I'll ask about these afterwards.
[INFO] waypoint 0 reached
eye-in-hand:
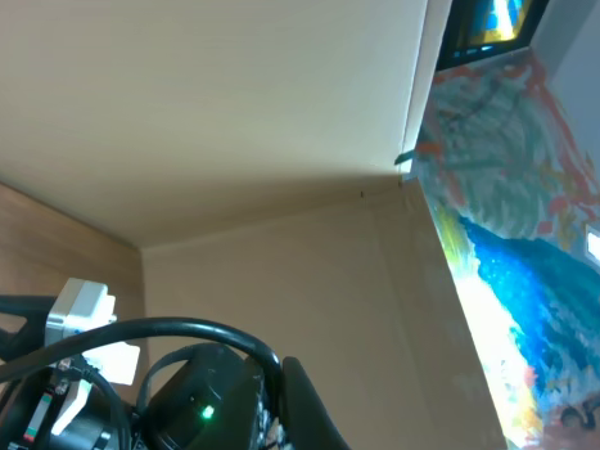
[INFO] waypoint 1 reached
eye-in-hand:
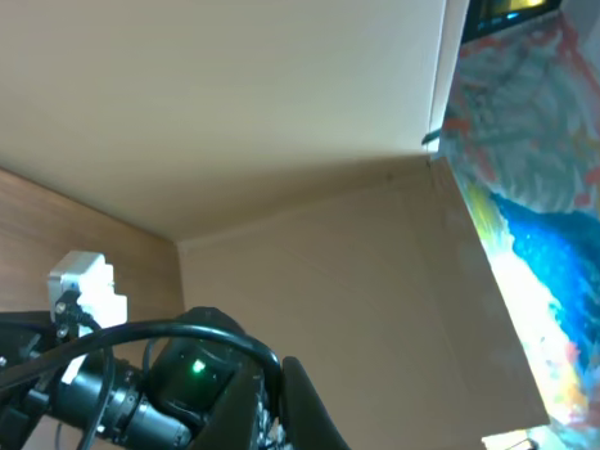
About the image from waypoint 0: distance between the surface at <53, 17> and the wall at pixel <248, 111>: 30.9 centimetres.
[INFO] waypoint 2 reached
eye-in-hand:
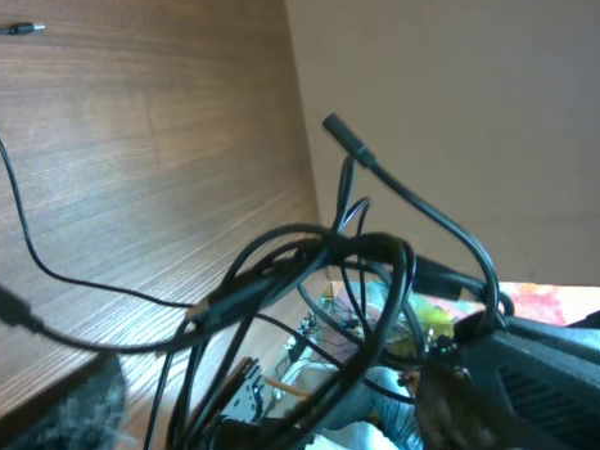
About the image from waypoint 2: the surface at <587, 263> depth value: 82.2 centimetres.
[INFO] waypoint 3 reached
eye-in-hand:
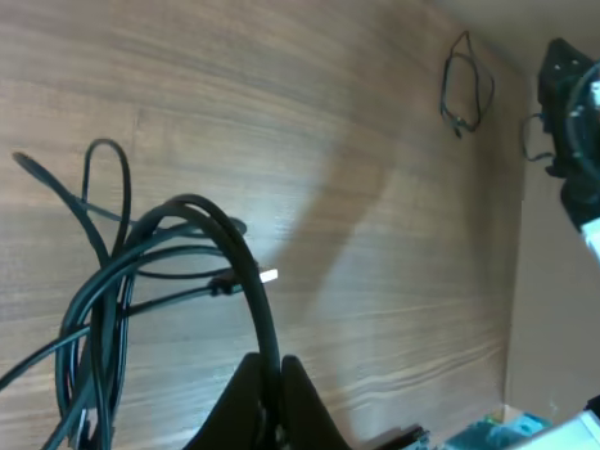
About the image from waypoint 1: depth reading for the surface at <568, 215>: 237.7 centimetres.
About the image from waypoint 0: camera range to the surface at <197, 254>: 111.7 centimetres.
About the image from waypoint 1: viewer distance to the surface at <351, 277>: 105.6 centimetres.
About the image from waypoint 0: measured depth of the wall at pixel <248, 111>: 68.8 centimetres.
